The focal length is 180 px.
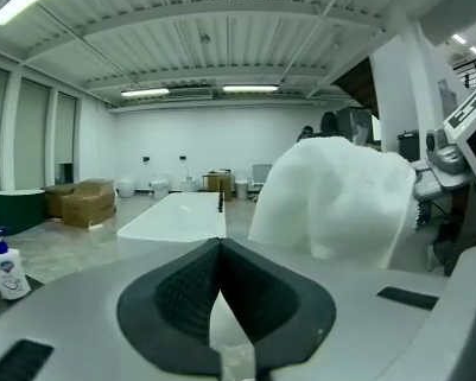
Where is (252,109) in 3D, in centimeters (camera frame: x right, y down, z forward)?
(44.4, -228.6, 480.5)

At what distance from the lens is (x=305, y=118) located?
4.928 metres

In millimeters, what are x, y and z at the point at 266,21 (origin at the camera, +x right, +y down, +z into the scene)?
(463, -2259, 1802)

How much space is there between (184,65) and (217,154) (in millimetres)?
2581

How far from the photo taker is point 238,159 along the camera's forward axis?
199.33 inches

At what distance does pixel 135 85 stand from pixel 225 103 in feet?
7.594

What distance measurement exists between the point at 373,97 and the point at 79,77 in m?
6.748

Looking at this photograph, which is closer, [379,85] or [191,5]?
[191,5]

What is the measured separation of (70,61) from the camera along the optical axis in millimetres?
1923

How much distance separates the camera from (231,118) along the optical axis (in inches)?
189.87

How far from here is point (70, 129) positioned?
3064 millimetres

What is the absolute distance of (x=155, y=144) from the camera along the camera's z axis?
15.861 ft

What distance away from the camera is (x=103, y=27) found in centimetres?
129.9

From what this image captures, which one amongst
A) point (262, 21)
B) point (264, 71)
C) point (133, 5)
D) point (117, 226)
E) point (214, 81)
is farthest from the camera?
point (214, 81)

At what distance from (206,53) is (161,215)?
2.831 m

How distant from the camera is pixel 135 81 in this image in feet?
9.867

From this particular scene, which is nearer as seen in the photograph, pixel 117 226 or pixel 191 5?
pixel 191 5

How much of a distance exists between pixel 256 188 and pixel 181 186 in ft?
6.477

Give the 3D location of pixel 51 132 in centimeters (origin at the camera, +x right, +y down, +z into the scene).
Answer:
(-380.1, -100.2, 243.4)

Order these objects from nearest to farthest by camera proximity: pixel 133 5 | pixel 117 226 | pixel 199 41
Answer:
pixel 133 5 → pixel 199 41 → pixel 117 226

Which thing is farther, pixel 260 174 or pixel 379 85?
pixel 260 174

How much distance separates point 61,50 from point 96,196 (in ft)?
8.579

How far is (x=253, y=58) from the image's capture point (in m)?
2.834
